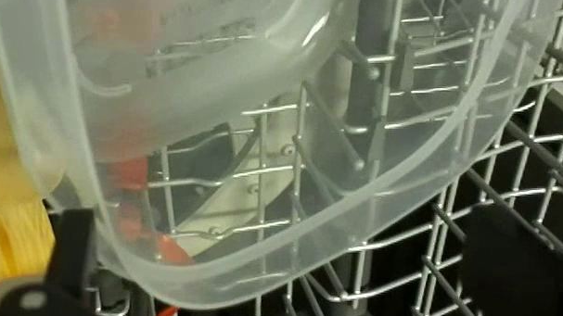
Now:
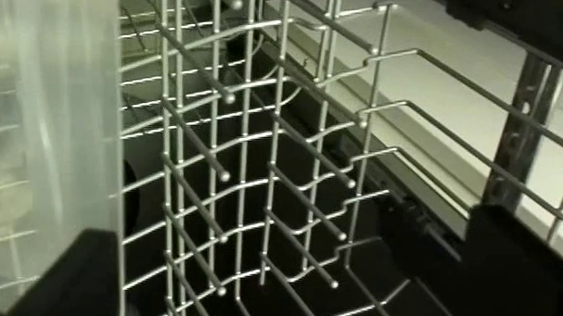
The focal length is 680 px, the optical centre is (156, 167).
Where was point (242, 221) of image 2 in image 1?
hidden
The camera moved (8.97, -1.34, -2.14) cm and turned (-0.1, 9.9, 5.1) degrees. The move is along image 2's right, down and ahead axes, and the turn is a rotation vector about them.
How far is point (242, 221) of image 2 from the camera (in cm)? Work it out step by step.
Same point in image 1: hidden, so can't triangulate
Estimated depth ~ 49.7 cm
